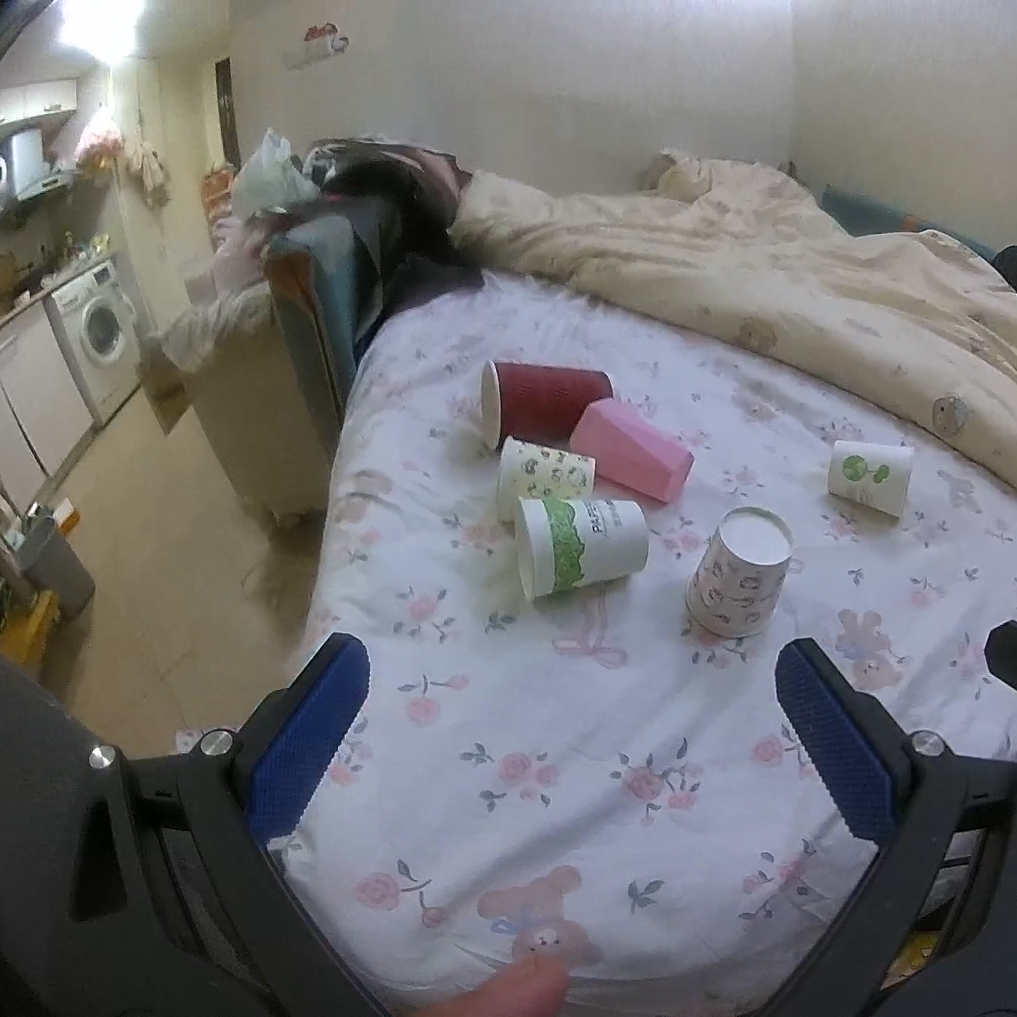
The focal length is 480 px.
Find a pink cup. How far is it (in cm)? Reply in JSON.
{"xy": [635, 454], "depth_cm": 39.3}
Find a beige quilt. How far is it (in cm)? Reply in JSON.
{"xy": [731, 252], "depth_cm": 82.1}
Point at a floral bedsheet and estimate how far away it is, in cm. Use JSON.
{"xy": [587, 778], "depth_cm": 22.9}
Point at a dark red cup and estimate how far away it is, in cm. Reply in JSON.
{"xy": [526, 400], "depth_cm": 42.5}
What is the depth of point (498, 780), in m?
0.224
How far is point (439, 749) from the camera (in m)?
0.234
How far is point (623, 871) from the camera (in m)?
0.185
